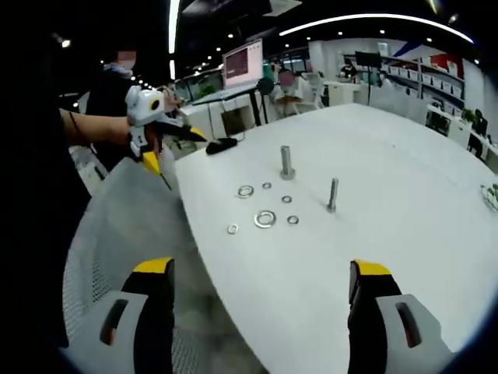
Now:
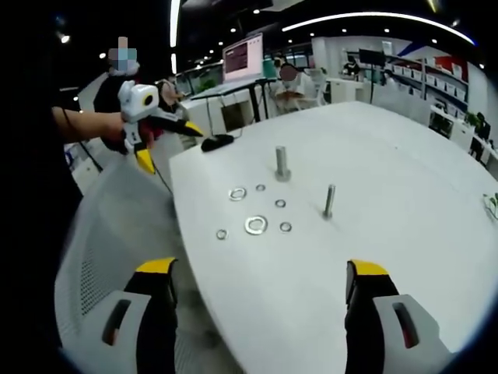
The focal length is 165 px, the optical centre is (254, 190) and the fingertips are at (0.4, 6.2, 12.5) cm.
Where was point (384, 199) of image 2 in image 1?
[385, 193]
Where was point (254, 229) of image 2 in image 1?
[262, 223]
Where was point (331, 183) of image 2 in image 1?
[334, 177]
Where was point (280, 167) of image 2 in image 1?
[285, 166]
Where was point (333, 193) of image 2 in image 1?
[336, 186]
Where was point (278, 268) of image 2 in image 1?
[287, 259]
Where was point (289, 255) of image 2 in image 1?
[297, 246]
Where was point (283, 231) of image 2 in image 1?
[291, 224]
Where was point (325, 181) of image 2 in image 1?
[328, 176]
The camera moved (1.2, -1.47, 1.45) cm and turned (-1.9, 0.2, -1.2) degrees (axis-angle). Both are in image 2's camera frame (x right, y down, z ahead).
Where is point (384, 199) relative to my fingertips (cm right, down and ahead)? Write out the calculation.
Same point in image 1: (385, 193)
Lens distortion: too large to triangulate
Depth by eye ≈ 22.9 cm
Right of the camera ≈ 23.4 cm
Down from the camera ≈ 1.6 cm
Offset = (right, down, depth) - fingertips = (23.4, 1.6, 22.9) - (0.4, 6.2, 12.5) = (23.0, -4.6, 10.4) cm
Would closing now pinch that exact spot? no
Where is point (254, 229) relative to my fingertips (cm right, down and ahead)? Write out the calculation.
Same point in image 1: (262, 223)
Lens distortion: small
With the camera's turn undone = (262, 223) rotated by (1.9, -0.2, 1.2) degrees = (261, 217)
Shift in y = 217 - 229 = -12 px
Pixels from centre = 217 - 190 = 27 px
Depth = (focal length × move down - pixels from centre × move ahead) / shift = (165 × (-1.47) - 27 × 1.45) / (-12) = (-242.55 - 39.15) / (-12) = -281.7 / (-12) = 23.5 cm
Right of the camera = (x - centre x) × depth / focal length = (254 - 254) × 23.5 / 165 = 0.0 cm
Down from the camera = (y - centre y) × depth / focal length = (229 - 190) × 23.5 / 165 = 5.6 cm
Offset = (right, down, depth) - fingertips = (0.0, 5.6, 23.5) - (0.4, 6.2, 12.5) = (-0.4, -0.6, 11.0) cm
Would closing now pinch that exact spot? no
